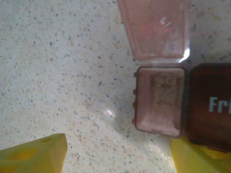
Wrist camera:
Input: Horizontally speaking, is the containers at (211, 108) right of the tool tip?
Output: yes
